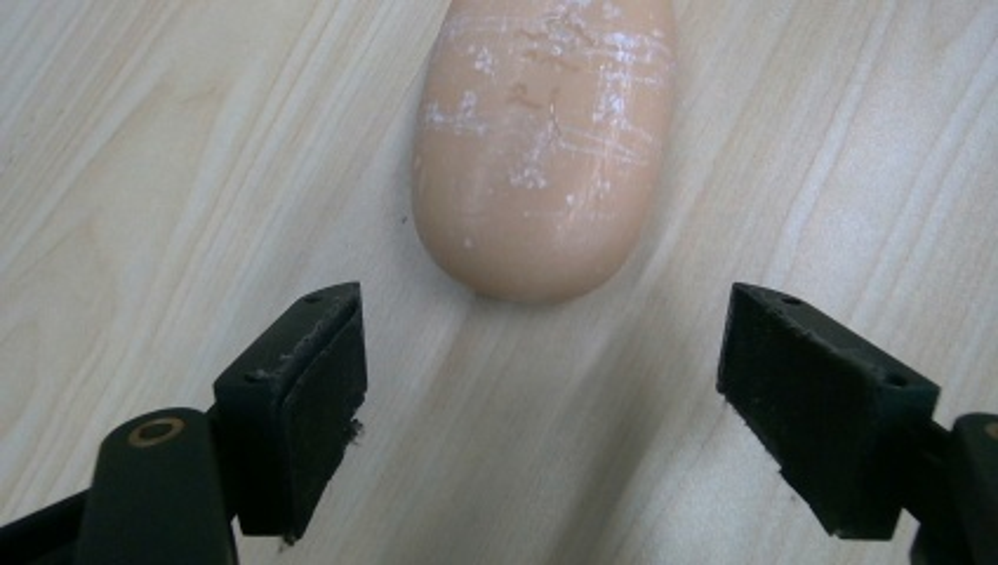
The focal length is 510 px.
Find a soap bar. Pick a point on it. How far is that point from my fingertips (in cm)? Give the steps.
Where the fingertips would meet: at (542, 316), depth ≈ 11.4 cm
Soap bar: at (542, 142), depth ≈ 10.8 cm
Ahead = object depth − fingertip depth = 10.8 − 11.4 = -0.6 cm
Right of the fingertips ≈ 0.0 cm
Down from the fingertips ≈ -3.7 cm
Total distance = √(ahead² + right² + down²) = √((-0.6)² + 0.0² + (-3.7)²) = 3.7 cm
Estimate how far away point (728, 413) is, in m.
0.126
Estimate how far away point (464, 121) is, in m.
0.111
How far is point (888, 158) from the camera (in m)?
0.130
